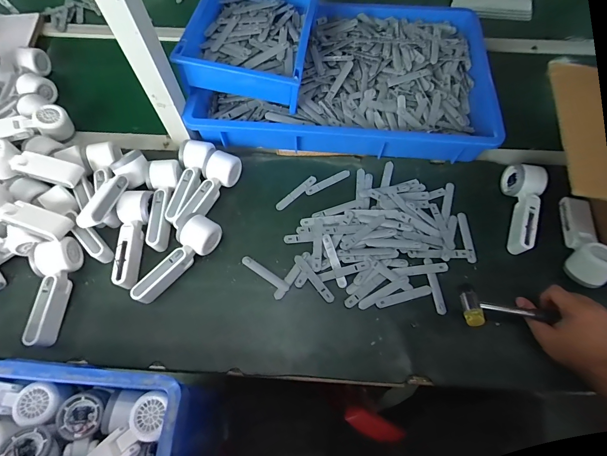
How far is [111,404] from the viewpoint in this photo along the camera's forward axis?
477 mm

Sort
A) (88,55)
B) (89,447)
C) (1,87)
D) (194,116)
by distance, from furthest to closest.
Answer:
1. (88,55)
2. (1,87)
3. (194,116)
4. (89,447)

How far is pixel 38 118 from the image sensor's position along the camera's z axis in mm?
651

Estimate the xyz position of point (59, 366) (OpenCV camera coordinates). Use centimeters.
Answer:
(-30.7, 17.5, 42.2)

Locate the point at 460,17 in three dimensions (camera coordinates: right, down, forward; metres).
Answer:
(0.362, -0.483, 0.771)

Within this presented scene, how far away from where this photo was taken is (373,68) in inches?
27.76

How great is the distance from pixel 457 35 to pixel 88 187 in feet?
2.783

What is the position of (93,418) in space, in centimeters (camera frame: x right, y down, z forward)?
(-29.2, 26.4, 46.6)

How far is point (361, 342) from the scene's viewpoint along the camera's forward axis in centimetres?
52.9

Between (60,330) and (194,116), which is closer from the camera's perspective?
(60,330)

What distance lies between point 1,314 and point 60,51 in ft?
1.991

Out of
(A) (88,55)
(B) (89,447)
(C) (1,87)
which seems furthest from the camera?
(A) (88,55)

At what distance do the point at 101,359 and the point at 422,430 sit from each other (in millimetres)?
569

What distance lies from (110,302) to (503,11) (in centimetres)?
134.1

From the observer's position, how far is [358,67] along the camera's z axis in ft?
2.318

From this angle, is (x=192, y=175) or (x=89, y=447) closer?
(x=89, y=447)

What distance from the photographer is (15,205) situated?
1.800 feet

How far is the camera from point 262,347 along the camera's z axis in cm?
52.6

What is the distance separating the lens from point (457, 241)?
0.600 metres

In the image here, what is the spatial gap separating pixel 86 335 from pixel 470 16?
0.982 m

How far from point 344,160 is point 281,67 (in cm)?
20.8

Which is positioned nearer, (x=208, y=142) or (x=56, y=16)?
(x=208, y=142)

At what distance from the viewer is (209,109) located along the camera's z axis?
0.665 m
